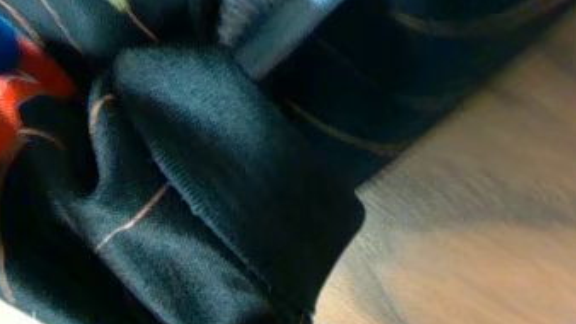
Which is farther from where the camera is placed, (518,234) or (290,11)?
(518,234)

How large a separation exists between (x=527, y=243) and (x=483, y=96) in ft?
0.117

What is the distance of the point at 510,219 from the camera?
0.120 metres

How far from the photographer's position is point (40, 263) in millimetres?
103

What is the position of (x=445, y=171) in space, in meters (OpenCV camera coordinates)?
(0.032, 0.002, 0.117)

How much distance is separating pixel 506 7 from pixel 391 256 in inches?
2.51

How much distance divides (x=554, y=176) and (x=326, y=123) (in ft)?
0.161

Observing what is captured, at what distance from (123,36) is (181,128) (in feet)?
0.063

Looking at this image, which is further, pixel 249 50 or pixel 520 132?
pixel 520 132

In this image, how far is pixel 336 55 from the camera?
0.302ft

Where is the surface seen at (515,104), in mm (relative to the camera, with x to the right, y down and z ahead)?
(42, -10, 108)

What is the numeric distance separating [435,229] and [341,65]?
0.049 metres

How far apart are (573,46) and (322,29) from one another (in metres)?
0.046

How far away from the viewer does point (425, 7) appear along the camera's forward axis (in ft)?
0.277

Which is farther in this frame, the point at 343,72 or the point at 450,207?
the point at 450,207

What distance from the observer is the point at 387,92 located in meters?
0.094

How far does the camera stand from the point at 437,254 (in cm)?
12.7

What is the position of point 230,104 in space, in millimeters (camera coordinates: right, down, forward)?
(-9, -9, 89)

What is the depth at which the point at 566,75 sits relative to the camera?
10.5 centimetres

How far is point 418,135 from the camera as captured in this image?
0.101m

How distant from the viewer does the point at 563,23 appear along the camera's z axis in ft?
0.330
